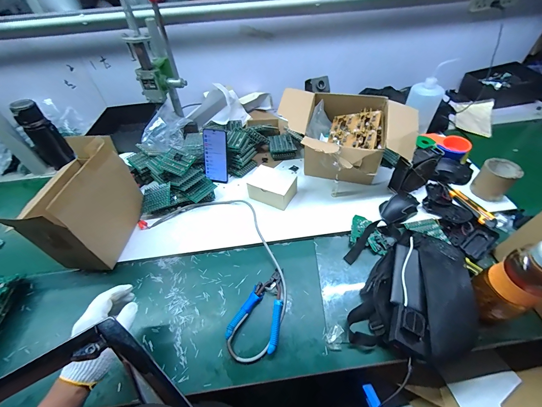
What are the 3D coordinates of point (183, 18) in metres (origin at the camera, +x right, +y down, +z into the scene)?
(-0.282, -0.595, 0.833)

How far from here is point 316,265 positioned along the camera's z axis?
0.634 metres

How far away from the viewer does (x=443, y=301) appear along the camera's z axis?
0.509 metres

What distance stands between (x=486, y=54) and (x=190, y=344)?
1.470 metres

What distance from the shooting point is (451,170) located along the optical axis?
0.769 m

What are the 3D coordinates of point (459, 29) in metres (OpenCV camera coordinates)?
(0.722, -0.666, 0.995)

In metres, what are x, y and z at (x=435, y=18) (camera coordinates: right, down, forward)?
(0.627, -0.701, 0.985)

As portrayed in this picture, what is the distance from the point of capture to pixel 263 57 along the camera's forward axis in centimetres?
107.0

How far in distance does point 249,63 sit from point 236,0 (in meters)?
0.226

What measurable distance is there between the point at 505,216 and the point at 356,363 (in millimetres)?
569

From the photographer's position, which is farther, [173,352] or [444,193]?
[444,193]

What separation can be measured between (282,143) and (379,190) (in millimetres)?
339

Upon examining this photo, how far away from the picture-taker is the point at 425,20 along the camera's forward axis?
0.998 metres

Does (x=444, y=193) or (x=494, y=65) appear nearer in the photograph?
(x=444, y=193)

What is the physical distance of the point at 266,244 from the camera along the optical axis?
661mm

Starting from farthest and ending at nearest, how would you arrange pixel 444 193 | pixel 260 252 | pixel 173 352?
pixel 444 193 → pixel 260 252 → pixel 173 352

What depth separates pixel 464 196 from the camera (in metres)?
0.720

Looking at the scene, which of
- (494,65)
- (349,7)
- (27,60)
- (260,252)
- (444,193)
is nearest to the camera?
(260,252)

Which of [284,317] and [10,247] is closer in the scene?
[284,317]

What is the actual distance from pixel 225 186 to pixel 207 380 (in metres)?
0.504

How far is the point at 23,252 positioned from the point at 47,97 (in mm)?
574

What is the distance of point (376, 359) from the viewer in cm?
50.7

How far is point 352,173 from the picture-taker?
2.557ft
